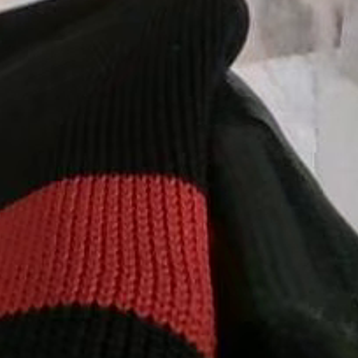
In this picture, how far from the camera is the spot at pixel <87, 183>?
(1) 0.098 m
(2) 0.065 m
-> 2
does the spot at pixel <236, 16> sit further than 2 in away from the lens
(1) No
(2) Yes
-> 2
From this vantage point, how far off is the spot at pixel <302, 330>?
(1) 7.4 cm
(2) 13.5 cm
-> 1
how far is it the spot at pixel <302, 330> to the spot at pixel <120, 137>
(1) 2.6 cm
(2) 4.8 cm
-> 1
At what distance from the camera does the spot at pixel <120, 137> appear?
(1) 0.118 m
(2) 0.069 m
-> 2
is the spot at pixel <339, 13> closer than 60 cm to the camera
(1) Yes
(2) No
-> 2
